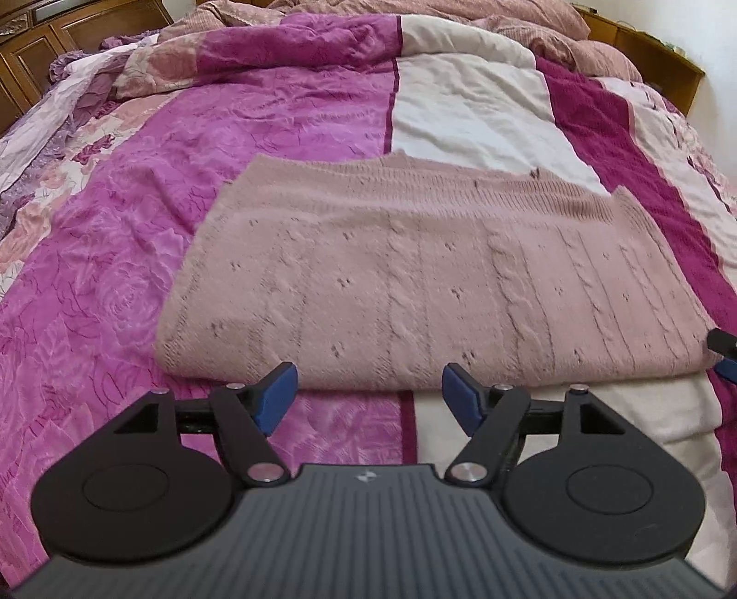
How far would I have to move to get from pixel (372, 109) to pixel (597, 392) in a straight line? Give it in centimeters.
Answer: Going straight from pixel (372, 109) to pixel (597, 392) covers 44.1 cm.
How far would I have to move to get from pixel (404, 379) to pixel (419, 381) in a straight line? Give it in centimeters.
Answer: Going straight from pixel (404, 379) to pixel (419, 381) covers 0.9 cm.
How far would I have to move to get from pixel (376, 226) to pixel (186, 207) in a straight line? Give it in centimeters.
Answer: Going straight from pixel (376, 226) to pixel (186, 207) covers 18.5 cm.
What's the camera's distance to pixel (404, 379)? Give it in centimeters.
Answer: In camera coordinates, pixel (404, 379) has a depth of 18.8 cm.
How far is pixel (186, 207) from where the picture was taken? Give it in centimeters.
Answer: The photo places pixel (186, 207) at a depth of 29.1 cm.
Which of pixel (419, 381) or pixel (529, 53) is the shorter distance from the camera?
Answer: Between pixel (419, 381) and pixel (529, 53), the lens is nearest to pixel (419, 381).
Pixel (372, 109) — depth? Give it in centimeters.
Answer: The distance between the lens and pixel (372, 109) is 44.4 cm.
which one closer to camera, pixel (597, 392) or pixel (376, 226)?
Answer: In the comparison between pixel (597, 392) and pixel (376, 226), the closer to the camera is pixel (597, 392).
